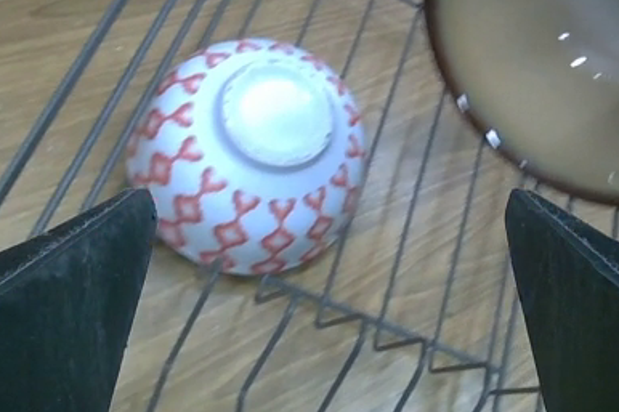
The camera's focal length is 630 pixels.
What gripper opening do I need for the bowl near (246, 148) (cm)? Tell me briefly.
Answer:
I'd put it at 10.2 centimetres.
